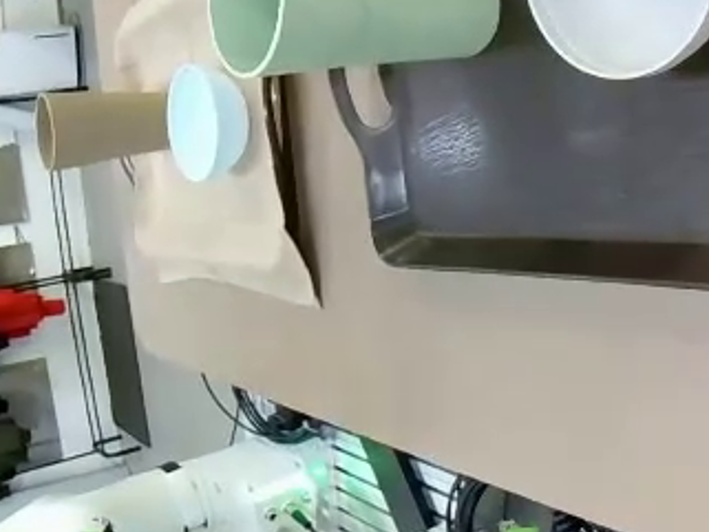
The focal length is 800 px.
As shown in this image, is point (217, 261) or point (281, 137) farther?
point (217, 261)

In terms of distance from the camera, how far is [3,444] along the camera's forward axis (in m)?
3.96

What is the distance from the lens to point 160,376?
3860 mm

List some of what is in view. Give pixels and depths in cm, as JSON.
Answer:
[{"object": "dark tray", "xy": [639, 171], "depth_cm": 41.8}]

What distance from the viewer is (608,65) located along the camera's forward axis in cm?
36.7

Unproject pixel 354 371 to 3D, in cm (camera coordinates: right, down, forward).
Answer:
(0.0, 9.2, 69.2)

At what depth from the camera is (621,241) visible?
43.3cm

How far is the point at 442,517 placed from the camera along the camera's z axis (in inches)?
33.96

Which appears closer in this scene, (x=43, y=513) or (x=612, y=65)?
(x=612, y=65)

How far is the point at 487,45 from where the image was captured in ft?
1.61

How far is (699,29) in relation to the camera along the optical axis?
1.032ft

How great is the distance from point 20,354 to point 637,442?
427.9 cm

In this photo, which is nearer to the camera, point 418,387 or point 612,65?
point 612,65

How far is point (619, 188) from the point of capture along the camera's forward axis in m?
0.43

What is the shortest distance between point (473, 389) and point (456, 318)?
0.171 ft

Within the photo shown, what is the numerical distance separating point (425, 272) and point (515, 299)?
93mm

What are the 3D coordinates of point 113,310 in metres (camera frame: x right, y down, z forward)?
(-1.333, 0.234, 4.308)

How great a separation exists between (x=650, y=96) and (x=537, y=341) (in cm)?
17.7
